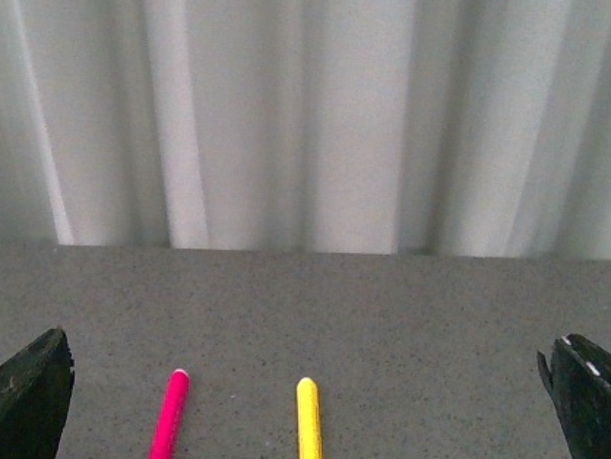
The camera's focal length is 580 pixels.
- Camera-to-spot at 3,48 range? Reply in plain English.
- The spot at 3,48 sits about 553 millimetres away.
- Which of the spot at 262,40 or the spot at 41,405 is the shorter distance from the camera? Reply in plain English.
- I'd say the spot at 41,405.
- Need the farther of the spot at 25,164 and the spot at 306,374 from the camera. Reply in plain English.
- Farther: the spot at 25,164
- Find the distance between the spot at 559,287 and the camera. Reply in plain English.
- Around 622 millimetres.
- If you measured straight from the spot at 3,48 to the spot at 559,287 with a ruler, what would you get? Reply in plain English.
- Roughly 614 millimetres in a straight line.
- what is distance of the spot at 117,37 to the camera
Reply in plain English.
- 556 millimetres or so.
